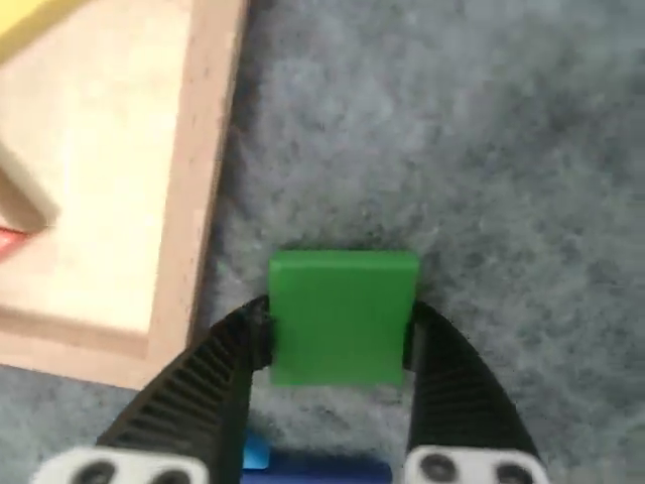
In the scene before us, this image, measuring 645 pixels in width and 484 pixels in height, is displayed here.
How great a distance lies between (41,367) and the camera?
4.58 inches

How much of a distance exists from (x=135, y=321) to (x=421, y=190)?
0.263 ft

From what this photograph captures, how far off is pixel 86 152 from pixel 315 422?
0.308 feet

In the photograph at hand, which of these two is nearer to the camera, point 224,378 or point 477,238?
point 224,378

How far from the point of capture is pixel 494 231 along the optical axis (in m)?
0.114

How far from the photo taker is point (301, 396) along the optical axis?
0.425 feet

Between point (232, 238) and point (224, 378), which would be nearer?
point (224, 378)

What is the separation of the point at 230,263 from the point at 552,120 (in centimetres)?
8.4

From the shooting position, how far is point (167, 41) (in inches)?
3.87

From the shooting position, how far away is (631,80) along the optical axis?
0.102 metres

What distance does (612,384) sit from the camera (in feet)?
0.419

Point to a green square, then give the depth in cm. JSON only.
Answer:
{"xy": [343, 318], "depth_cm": 10.7}

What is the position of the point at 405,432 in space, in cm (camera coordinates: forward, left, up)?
(13.3, -2.6, -5.7)

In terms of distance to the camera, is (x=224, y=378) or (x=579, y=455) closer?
(x=224, y=378)

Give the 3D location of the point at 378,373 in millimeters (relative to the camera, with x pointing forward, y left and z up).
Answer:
(114, -15, -34)

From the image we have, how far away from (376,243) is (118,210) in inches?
2.50

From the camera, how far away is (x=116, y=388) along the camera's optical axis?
0.129 meters

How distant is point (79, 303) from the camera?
4.65 inches
